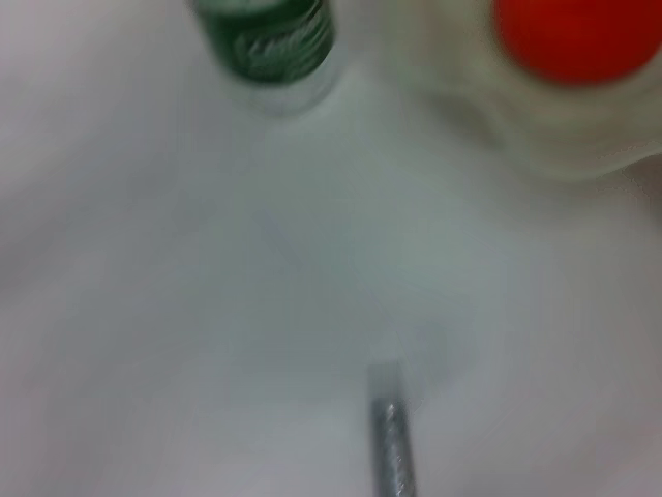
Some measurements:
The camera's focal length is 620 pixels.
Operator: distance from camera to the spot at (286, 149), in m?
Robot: 0.300 meters
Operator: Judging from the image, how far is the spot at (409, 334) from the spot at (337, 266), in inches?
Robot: 1.7 inches
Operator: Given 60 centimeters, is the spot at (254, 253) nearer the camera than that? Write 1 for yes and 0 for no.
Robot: 1
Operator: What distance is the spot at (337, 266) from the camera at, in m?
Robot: 0.280 meters
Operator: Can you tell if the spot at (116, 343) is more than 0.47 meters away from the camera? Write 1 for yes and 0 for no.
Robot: 0
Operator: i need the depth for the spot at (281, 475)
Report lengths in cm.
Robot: 25.6 centimeters
